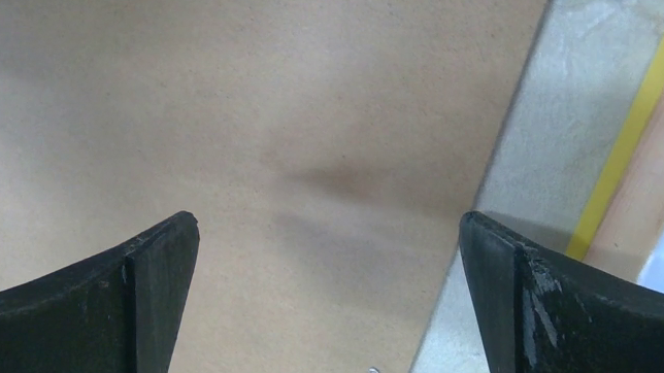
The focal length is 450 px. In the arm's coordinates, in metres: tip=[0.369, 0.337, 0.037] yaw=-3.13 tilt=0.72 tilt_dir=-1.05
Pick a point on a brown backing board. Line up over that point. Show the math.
Brown backing board: at (253, 72)
Going straight down, the gripper lands at: (351, 201)
Error right in the image: about -0.038 m
Error up in the image: about 0.046 m
Image right, in the arm's axes = (cos(yaw), sin(yaw)) = (cos(-3.13), sin(-3.13)) = (-1.000, -0.012)
Image up, in the arm's axes = (-sin(yaw), cos(yaw)) = (0.012, -1.000)
Move = error right * image right + error up * image up = -0.038 * (-1.000, -0.012) + 0.046 * (0.012, -1.000) = (0.039, -0.046) m
New position = tip + move = (0.369, 0.337) + (0.039, -0.046) = (0.408, 0.291) m
Distance to move = sqrt(0.039^2 + (-0.046)^2) = 0.060 m
Lined up to begin with (within 0.02 m)? 0.060 >= 0.02, so no
